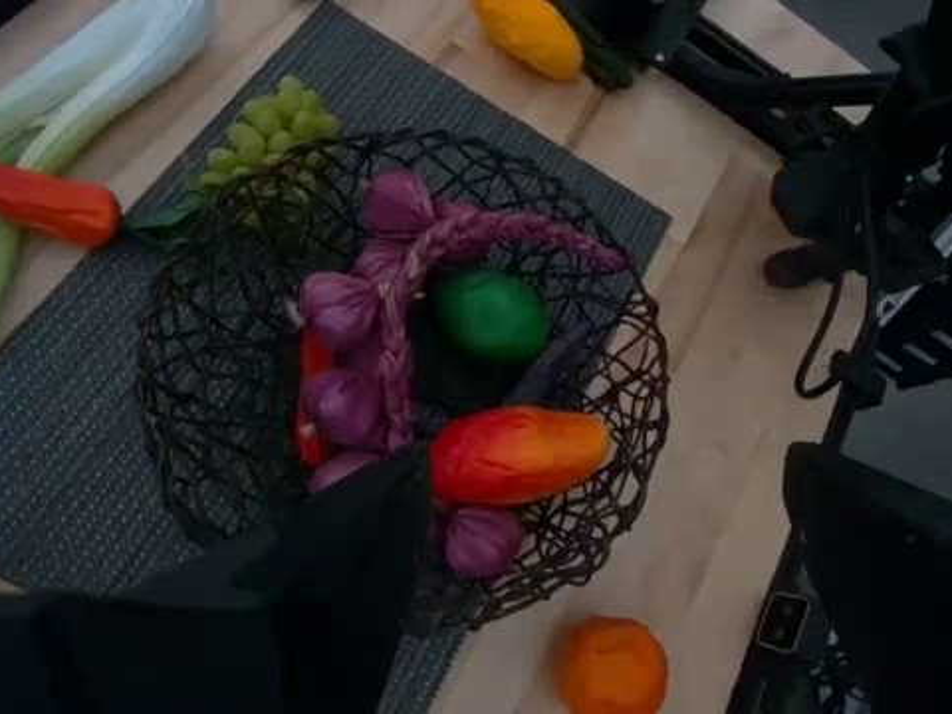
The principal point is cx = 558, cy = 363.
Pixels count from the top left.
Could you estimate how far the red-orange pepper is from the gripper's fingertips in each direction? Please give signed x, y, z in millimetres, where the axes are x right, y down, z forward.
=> -34, 36, 276
